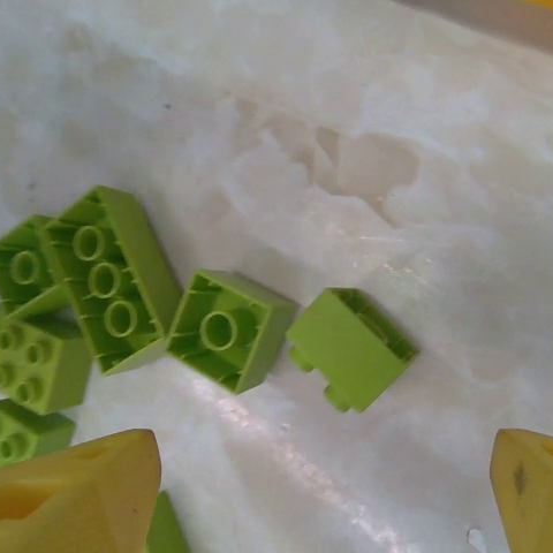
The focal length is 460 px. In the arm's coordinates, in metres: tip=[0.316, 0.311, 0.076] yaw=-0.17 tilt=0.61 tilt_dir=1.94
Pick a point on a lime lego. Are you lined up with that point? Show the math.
Lime lego: at (351, 346)
Where the gripper would land if lowered straight down: (365, 417)
Gap right in the image ≈ -0.004 m
Gap up in the image ≈ 0.019 m
Image right, in the arm's axes = (cos(yaw), sin(yaw)) = (cos(-0.17), sin(-0.17)) = (0.986, -0.169)
Image up, in the arm's axes = (-sin(yaw), cos(yaw)) = (0.169, 0.986)
Move = gap right × image right + gap up × image up = -0.004 × (0.986, -0.169) + 0.019 × (0.169, 0.986) = (-0.001, 0.019) m
New position = tip + move = (0.316, 0.311) + (-0.001, 0.019) = (0.315, 0.330) m
Length of the move = √((-0.001)² + 0.019²) = 0.019 m
Lined up (within 0.02 m)? 0.019 < 0.02, so yes
